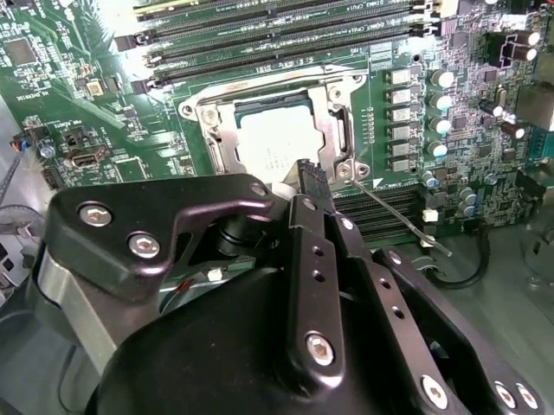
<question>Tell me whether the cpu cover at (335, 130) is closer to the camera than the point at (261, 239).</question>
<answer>No.</answer>
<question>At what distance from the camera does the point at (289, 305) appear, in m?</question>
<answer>Approximately 0.074 m.</answer>
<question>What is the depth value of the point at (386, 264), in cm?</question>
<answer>Approximately 10.6 cm.</answer>
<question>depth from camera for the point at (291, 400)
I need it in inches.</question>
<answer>Approximately 2.4 in.</answer>
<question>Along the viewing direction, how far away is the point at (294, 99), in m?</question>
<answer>Approximately 0.185 m.</answer>
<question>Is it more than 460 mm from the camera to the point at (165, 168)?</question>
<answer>No.</answer>
